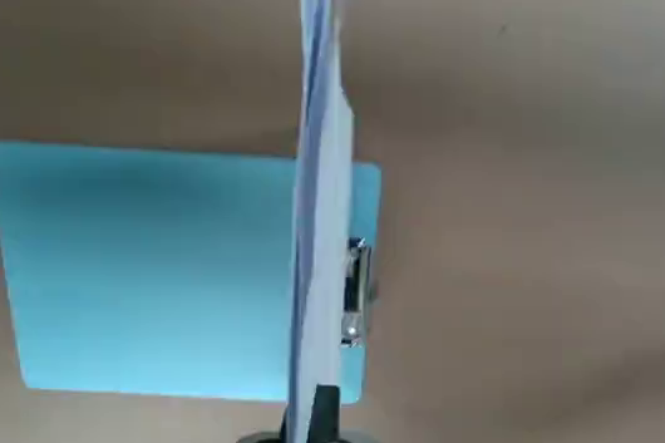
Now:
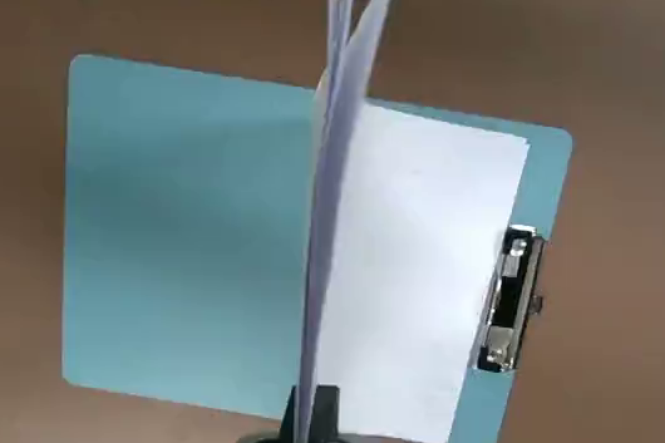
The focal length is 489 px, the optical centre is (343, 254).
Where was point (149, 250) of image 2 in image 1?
[75, 283]
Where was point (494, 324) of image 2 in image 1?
[345, 310]
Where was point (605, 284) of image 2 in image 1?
[423, 274]
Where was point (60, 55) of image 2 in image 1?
out of view
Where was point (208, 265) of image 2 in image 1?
[122, 289]
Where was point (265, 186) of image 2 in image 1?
[155, 227]
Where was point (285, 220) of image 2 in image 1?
[174, 251]
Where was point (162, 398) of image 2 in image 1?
[104, 390]
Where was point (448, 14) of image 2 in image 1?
[273, 87]
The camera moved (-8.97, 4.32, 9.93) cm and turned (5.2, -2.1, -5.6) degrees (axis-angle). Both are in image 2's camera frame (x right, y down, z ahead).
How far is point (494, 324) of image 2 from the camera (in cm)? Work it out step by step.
Same point in image 1: (345, 310)
Lens distortion: small
Corrected for the turn = (345, 310) rotated by (-5.2, 2.1, 5.6) degrees = (355, 356)
Disparity in x = 355 - 494 = -139 px
Pixels from centre = 355 - 343 = 12 px
Depth = (focal length * move right - pixels from centre * move ahead) / disparity = (489 * (-8.97) - 12 * 9.93) / (-139) = (-4386.33 - 119.16) / (-139) = -4505.49 / (-139) = 32.4 cm
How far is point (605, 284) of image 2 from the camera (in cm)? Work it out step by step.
Same point in image 1: (423, 274)
Lens distortion: small
Corrected for the turn = (423, 274) rotated by (-5.2, 2.1, 5.6) degrees = (438, 328)
Disparity in x = 438 - 605 = -167 px
Pixels from centre = 438 - 343 = 95 px
Depth = (focal length * move right - pixels from centre * move ahead) / disparity = (489 * (-8.97) - 95 * 9.93) / (-167) = (-4386.33 - 943.35) / (-167) = -5329.68 / (-167) = 31.9 cm
